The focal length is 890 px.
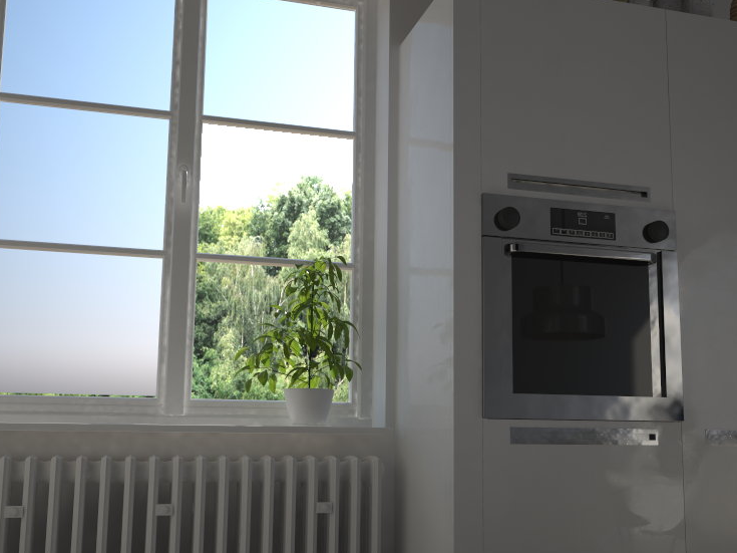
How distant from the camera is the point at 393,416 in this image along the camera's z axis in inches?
110

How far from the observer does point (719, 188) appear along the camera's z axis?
2.65m

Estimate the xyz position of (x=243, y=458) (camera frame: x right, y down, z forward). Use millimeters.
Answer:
(-357, 517, 2523)

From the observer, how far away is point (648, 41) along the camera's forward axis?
2671 mm

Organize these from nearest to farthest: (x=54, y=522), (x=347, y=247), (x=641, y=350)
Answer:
1. (x=54, y=522)
2. (x=641, y=350)
3. (x=347, y=247)

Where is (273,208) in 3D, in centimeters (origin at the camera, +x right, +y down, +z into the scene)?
(-130, -93, 1225)

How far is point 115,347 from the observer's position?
2.78m

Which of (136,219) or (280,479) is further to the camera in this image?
(136,219)

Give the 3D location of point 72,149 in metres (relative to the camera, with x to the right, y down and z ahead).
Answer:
(-0.94, -0.40, 2.85)

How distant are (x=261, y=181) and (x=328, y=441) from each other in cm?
978

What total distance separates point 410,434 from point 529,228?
708mm

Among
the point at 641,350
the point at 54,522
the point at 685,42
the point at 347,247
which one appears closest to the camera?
the point at 54,522

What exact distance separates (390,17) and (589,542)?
180cm

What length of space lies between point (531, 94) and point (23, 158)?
157 cm

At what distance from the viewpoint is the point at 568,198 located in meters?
2.51

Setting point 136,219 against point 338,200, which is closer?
point 136,219

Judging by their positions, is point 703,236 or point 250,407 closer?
point 703,236

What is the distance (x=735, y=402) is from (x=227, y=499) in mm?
1483

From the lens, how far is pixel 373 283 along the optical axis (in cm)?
301

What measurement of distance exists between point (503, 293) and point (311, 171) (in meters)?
10.4

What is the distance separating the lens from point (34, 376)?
106 inches

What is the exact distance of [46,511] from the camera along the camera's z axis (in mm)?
2476

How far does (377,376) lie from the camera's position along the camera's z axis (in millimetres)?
2895
